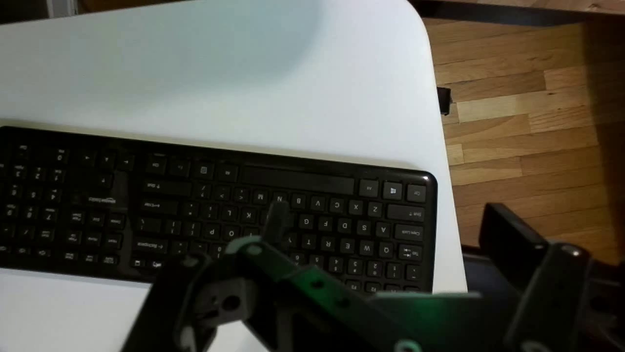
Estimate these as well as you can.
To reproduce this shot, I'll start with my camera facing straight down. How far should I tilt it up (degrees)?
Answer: about 3 degrees
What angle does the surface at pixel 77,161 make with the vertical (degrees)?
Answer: about 85 degrees
